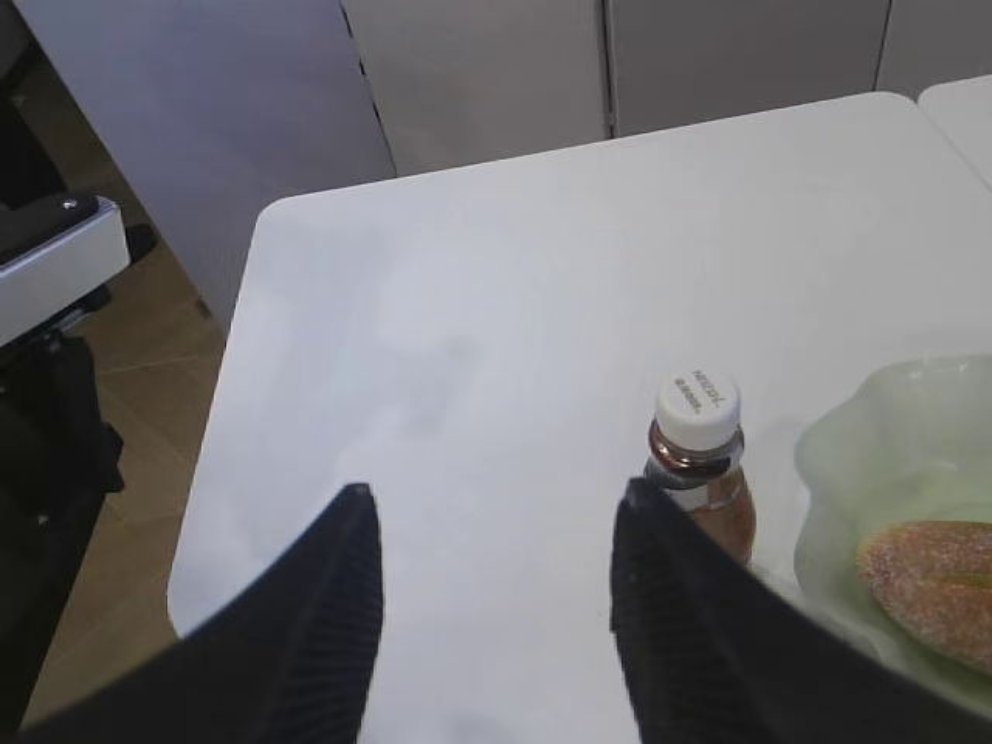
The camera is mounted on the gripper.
1. How far to the side of the end effector does the coffee at 698,467 lie? Answer in cm.
right by 8.5
2. Given the gripper's current pointing direction, how far ahead of the fingertips is the coffee at 698,467? Answer in cm.
15.5
